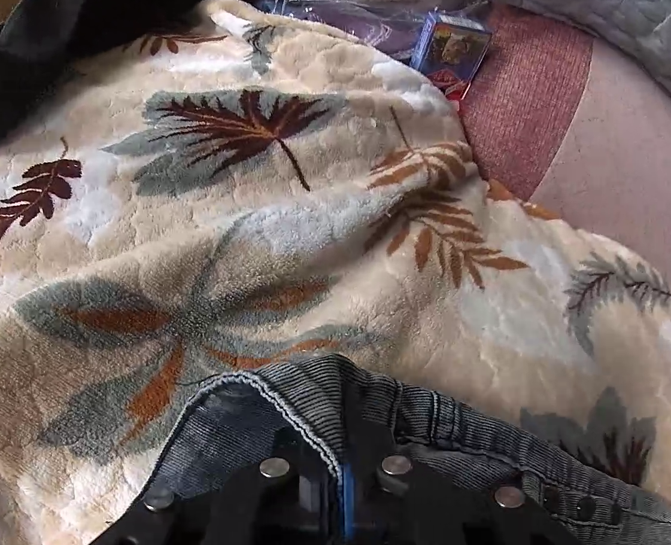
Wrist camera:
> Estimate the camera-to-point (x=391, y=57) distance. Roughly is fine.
0.29 metres
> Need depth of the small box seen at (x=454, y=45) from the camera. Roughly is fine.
0.27 metres
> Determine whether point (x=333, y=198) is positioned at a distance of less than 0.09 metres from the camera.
No
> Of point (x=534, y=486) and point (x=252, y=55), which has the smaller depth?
Point (x=534, y=486)
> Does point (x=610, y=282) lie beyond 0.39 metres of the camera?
No
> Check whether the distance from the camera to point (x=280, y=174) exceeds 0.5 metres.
No
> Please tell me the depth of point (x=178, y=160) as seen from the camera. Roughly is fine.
0.20 metres
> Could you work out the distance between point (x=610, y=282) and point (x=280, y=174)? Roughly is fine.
0.28 metres
